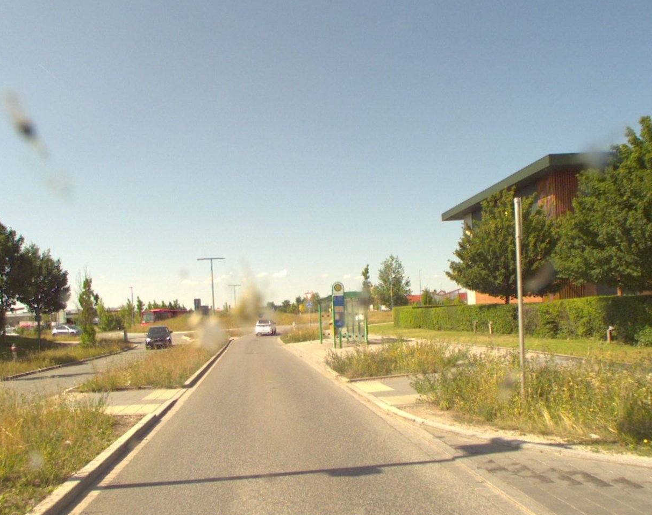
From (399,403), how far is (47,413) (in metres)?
5.53

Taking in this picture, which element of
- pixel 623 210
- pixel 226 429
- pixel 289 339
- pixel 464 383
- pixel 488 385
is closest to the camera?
pixel 226 429

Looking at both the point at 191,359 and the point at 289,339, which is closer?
the point at 191,359

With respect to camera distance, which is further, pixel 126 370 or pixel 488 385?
pixel 126 370

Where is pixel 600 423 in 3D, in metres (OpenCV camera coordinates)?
(3.22, 1.98, 6.37)

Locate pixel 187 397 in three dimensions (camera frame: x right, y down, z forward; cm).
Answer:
(-294, 289, 1047)

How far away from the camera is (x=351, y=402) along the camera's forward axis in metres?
9.45

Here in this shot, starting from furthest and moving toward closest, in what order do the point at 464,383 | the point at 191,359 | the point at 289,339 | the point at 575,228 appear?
1. the point at 289,339
2. the point at 191,359
3. the point at 575,228
4. the point at 464,383

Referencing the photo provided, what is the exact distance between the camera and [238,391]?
11.3 meters

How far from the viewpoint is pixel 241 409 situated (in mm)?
8915

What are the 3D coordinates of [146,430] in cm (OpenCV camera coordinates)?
(-260, 245, 704)

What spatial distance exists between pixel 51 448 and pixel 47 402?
106 inches

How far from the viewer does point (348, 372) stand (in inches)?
515

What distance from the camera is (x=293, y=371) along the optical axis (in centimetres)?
1605

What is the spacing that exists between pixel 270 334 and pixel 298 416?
1551 inches

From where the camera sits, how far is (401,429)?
23.1ft

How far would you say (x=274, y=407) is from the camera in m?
9.21

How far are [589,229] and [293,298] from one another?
34.7 metres

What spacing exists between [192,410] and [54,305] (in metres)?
39.3

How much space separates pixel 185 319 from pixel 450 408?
59015 mm

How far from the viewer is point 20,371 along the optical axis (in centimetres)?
1923

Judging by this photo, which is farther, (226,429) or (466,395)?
(466,395)

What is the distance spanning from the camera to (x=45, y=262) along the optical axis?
42119mm
